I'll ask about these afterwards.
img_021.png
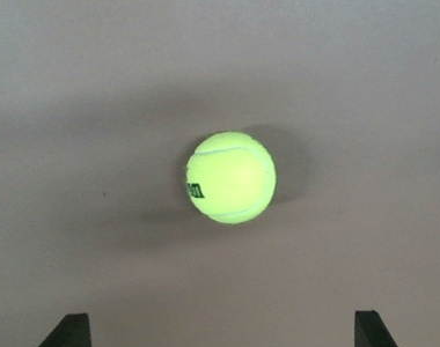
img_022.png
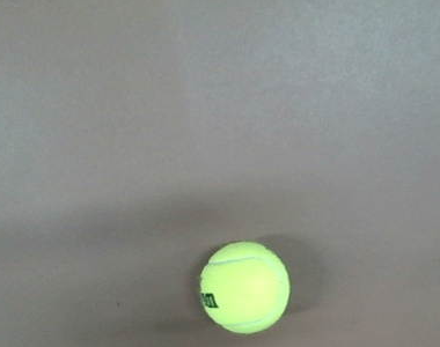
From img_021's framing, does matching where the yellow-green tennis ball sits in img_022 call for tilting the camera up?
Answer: yes
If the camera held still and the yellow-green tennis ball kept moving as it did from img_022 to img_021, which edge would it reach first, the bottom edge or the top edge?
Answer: the top edge
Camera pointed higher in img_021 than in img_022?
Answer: no
